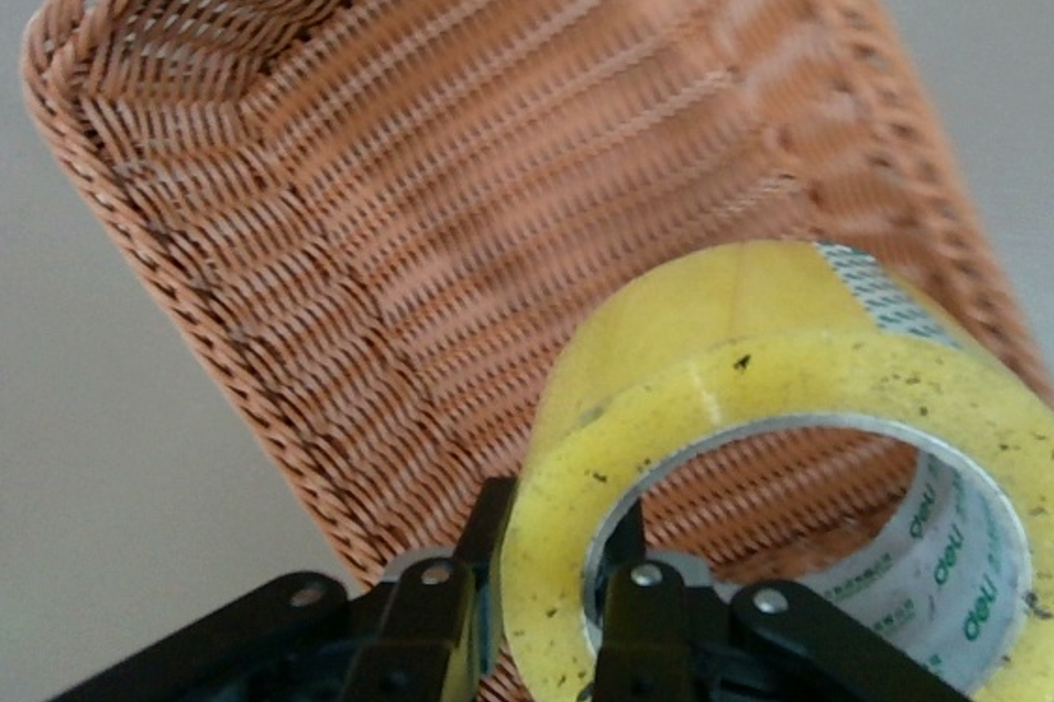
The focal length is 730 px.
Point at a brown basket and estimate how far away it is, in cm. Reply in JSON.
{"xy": [397, 87], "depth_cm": 27.5}
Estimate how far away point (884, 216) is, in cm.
23.1
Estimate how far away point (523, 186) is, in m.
0.280
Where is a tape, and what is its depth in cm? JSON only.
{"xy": [993, 573], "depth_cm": 13.5}
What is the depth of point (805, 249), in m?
0.148
